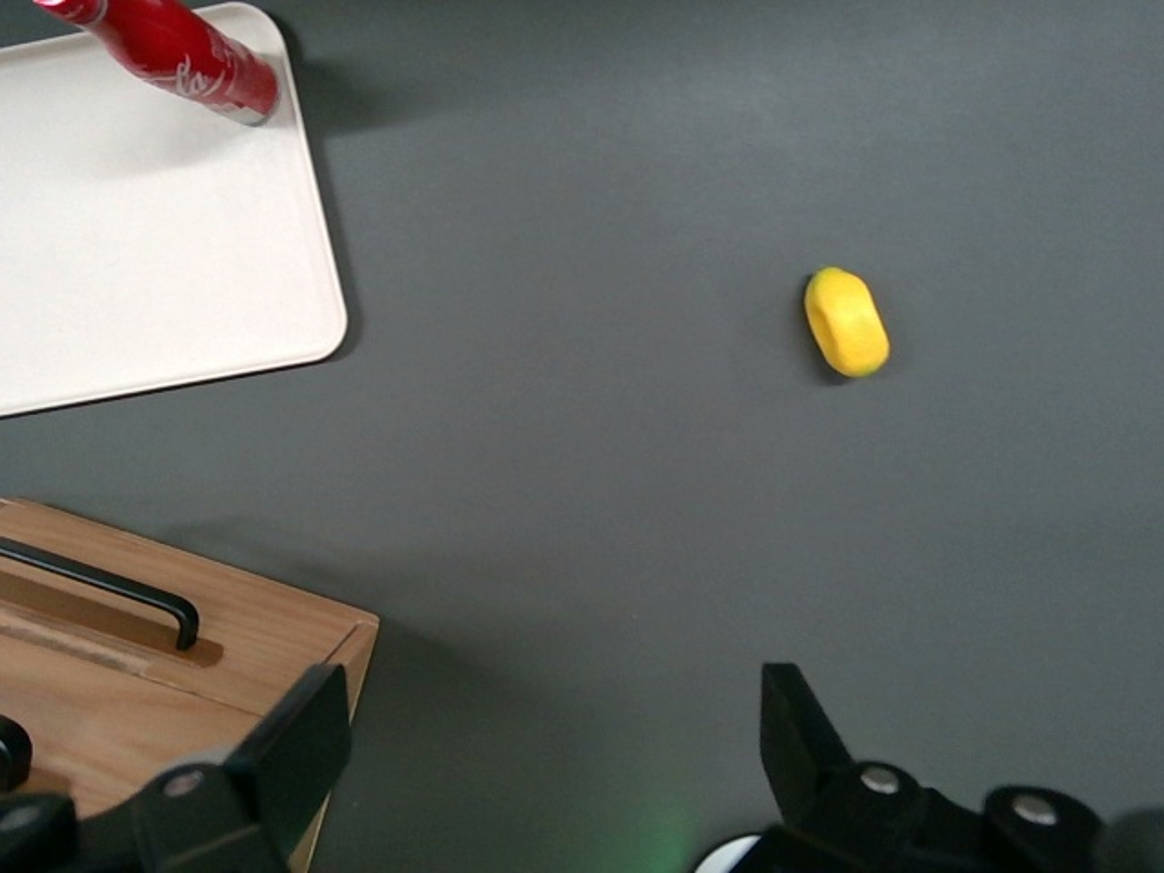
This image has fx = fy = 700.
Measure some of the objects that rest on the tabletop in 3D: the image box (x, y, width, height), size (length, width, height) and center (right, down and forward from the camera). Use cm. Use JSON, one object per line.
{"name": "yellow object", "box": [804, 267, 85, 111], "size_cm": [8.0, 4.5, 5.2], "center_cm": [19.4, -8.6, 52.7]}

